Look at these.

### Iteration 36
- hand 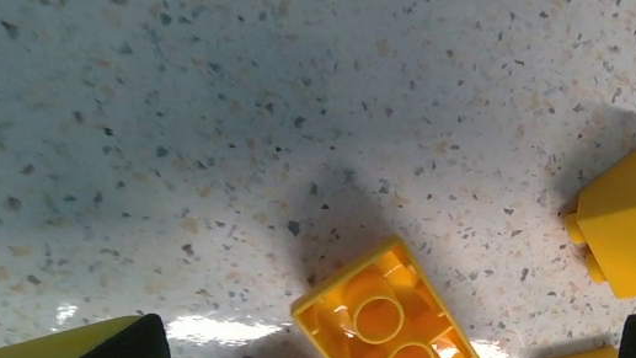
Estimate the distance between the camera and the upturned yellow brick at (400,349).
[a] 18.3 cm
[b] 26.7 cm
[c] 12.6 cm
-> c

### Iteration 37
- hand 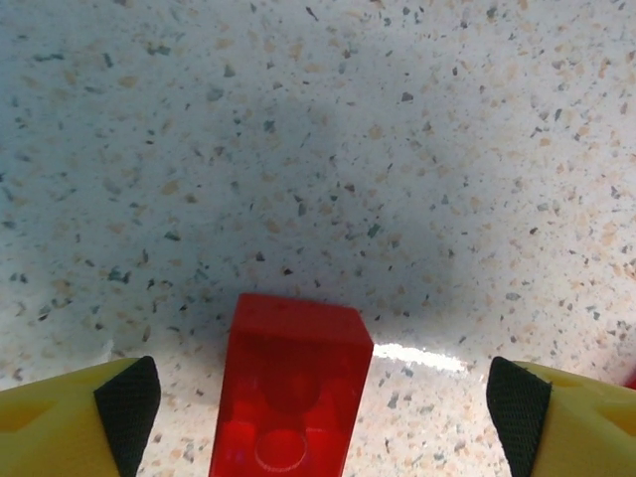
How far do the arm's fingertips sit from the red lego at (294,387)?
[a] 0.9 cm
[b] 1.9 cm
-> a
